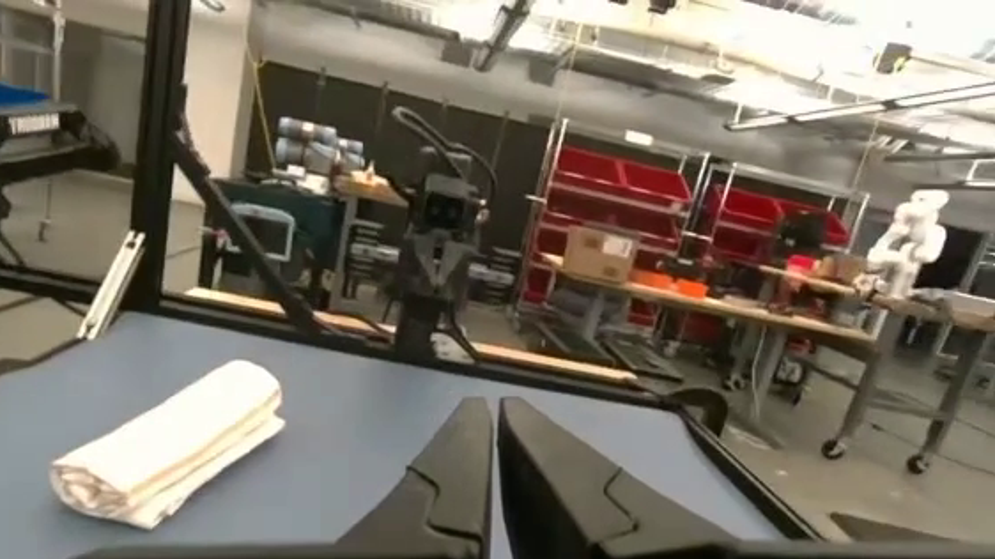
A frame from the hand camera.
Q1. What is the true length of the towel, not its size in pixels, in meters? Round it.
A1. 0.2 metres

Q2. What's the range from the camera to the paper tag at pixel 617,245, in meters? Round it.
A2. 2.7 metres

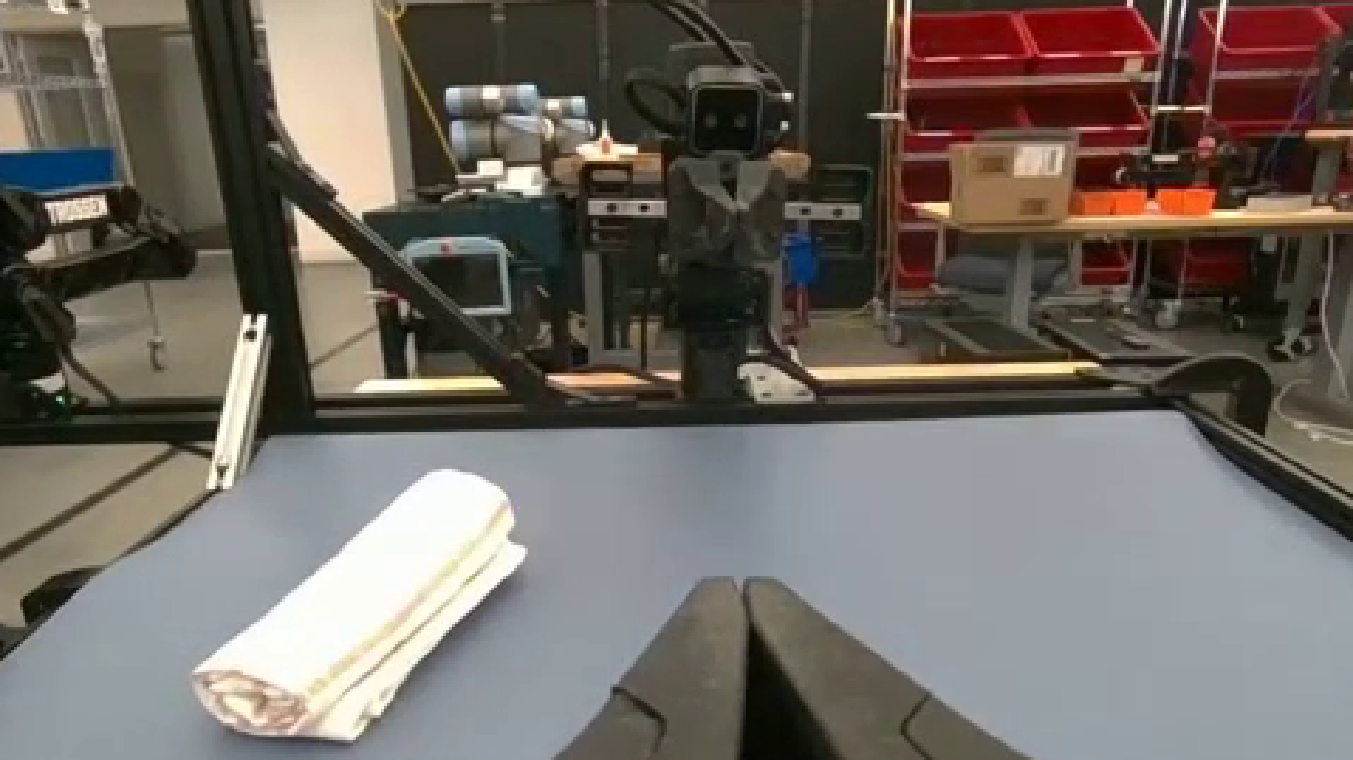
Q3. What's the range from the camera to the towel, in meters? Round it.
A3. 0.4 metres

